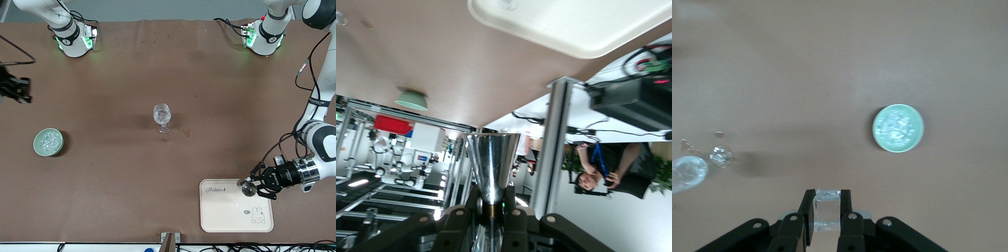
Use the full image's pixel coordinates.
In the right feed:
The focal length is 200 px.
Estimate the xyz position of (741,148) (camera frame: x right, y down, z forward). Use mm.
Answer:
(-311, 69, 631)

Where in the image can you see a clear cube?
[828, 209]

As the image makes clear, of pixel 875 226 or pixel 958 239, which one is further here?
pixel 958 239

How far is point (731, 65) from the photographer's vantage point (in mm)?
602

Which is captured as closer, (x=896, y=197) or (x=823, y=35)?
(x=823, y=35)

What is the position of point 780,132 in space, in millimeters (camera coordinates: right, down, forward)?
(-186, 16, 622)

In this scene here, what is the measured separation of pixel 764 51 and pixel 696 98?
0.842 feet

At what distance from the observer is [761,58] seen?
597 mm

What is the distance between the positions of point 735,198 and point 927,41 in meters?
0.76

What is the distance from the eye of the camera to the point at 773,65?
1.966ft

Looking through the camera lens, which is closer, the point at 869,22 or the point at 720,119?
the point at 869,22

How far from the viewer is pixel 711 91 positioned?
612mm

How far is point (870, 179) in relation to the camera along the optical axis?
632 millimetres

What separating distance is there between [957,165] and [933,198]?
12.7cm

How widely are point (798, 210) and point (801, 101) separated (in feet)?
1.67

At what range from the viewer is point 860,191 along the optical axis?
2.092 ft

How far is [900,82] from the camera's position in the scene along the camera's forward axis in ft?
1.96

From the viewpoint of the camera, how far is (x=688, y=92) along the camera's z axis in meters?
0.61
